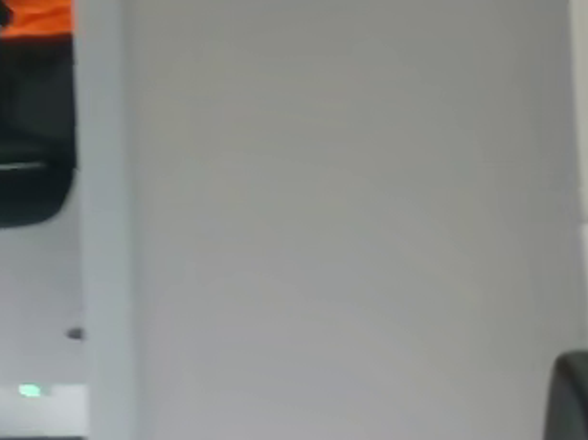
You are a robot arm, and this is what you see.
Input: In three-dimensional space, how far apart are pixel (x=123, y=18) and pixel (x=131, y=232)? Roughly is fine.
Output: 28 centimeters
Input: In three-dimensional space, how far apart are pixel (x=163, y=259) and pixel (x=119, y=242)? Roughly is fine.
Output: 6 centimeters
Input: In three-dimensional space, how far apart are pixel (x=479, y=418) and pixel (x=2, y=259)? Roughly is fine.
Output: 356 centimeters
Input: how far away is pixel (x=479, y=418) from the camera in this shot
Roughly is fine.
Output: 154 centimeters
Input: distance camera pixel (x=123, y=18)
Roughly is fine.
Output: 153 centimeters
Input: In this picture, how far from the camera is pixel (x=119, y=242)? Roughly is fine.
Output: 155 centimeters
